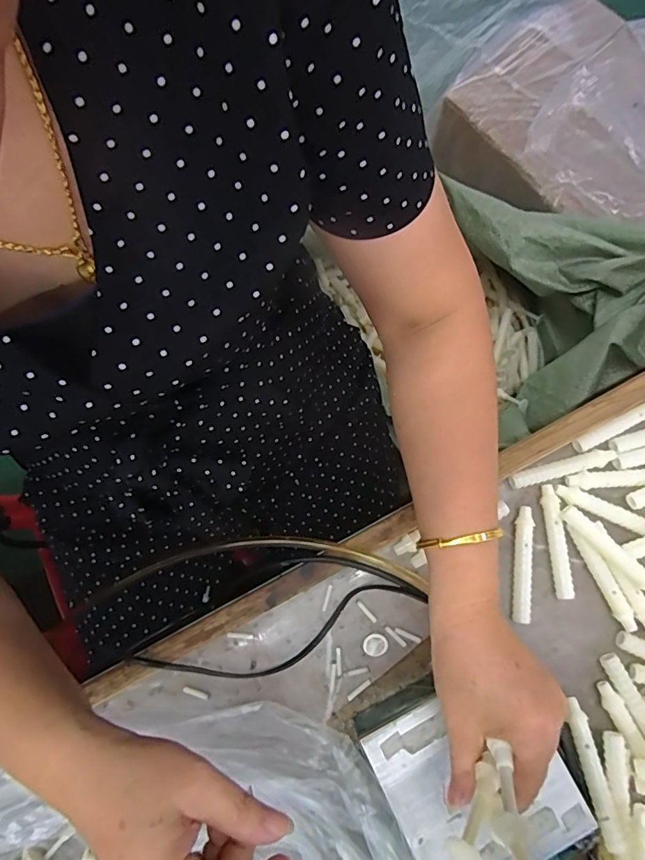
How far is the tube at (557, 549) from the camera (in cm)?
41.2
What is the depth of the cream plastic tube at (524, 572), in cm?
40.7
